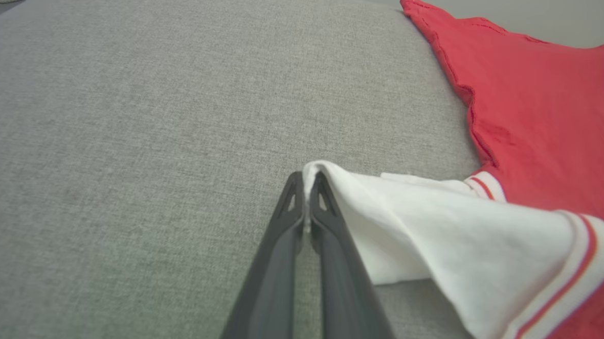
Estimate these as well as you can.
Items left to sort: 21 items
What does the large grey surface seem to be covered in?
It seems to be covered in a woven fabric.

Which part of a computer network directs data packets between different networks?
A router

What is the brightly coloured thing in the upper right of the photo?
It is a piece of red cloth, possibly a garment.

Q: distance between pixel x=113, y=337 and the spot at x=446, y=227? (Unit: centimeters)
Approx. 13.3cm

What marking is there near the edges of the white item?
It has red stripes near its edges.

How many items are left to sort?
There are 21 items left to sort.

